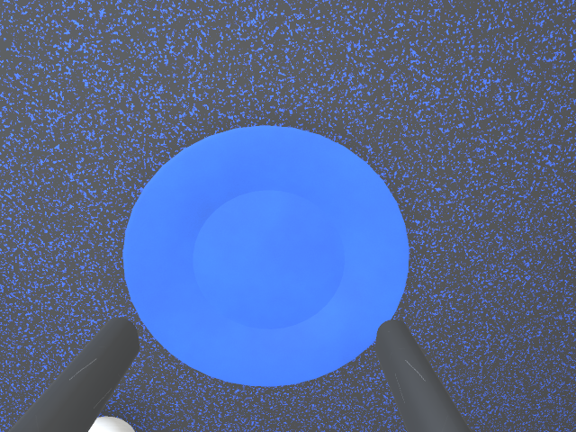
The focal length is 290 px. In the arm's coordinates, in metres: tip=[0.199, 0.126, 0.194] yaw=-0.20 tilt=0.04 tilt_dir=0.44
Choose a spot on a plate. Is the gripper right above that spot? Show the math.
Plate: at (265, 256)
Going straight down, the gripper lands at: (265, 248)
Gap right in the picture ≈ 0.000 m
Gap up in the picture ≈ -0.006 m
Picture right, in the arm's axes = (cos(yaw), sin(yaw)) = (cos(-0.20), sin(-0.20)) = (0.980, -0.199)
Picture up, in the arm's axes = (-sin(yaw), cos(yaw)) = (0.199, 0.980)
Move = gap right · picture right + gap up · picture up = 0.000 · (0.980, -0.199) + (-0.006) · (0.199, 0.980) = (-0.001, -0.006) m
Target = tip + move = (0.199, 0.126) + (-0.001, -0.006) = (0.198, 0.120) m
Distance to move = √((-0.001)² + (-0.006)²) = 0.006 m
Lined up (within 0.02 m)? 0.006 < 0.02, so yes
